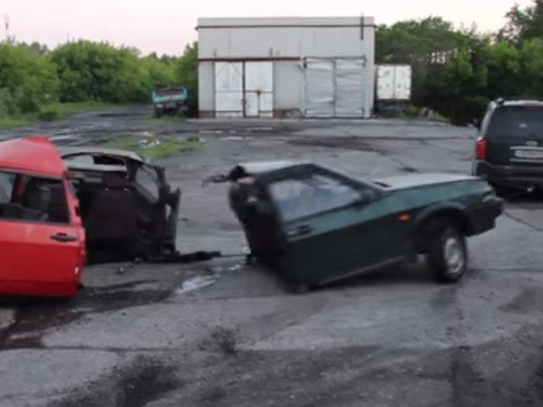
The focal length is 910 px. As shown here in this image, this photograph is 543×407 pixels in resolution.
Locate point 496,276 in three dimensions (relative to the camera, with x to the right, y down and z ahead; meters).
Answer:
(2.66, 0.86, 10.78)

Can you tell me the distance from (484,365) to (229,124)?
135 ft

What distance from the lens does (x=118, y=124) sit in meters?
45.8

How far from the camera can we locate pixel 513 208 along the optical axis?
16.7m

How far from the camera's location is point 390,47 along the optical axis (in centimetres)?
7214

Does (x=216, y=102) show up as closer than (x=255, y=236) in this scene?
No

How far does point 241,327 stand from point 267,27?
46172mm

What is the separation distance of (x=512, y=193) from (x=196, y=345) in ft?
40.2

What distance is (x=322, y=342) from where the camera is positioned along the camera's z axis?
25.7 ft

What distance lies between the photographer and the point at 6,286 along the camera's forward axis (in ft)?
28.3

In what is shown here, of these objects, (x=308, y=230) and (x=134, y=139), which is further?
(x=134, y=139)

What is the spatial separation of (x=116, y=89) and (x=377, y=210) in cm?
7144

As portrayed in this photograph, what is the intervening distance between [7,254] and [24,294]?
493 millimetres

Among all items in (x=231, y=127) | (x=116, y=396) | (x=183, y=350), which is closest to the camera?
(x=116, y=396)

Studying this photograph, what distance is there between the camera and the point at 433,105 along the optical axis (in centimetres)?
6924

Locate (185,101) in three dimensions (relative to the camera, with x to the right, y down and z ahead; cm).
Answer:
(-526, -623, 5528)

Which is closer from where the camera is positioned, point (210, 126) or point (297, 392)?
point (297, 392)

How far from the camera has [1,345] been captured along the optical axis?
7680 mm

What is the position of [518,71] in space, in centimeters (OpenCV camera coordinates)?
(1920, -1028, 7109)

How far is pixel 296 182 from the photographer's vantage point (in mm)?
9598

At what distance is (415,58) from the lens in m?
69.9

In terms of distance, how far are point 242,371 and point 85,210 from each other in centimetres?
411

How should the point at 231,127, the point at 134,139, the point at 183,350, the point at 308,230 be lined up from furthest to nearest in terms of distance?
1. the point at 231,127
2. the point at 134,139
3. the point at 308,230
4. the point at 183,350
